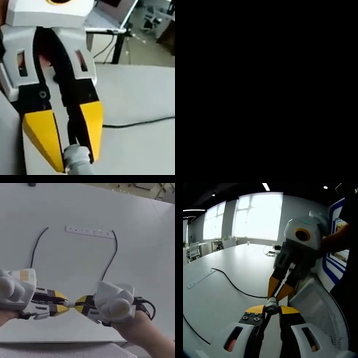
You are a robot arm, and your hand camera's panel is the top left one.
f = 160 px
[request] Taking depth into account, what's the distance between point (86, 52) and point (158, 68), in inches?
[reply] about 24.8in
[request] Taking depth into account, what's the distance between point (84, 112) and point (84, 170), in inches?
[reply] about 1.8in
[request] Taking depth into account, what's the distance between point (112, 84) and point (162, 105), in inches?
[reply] about 6.8in
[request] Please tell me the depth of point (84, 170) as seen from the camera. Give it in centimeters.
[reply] about 10.8cm
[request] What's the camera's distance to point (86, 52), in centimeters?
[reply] about 16.2cm
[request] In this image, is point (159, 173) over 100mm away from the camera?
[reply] yes
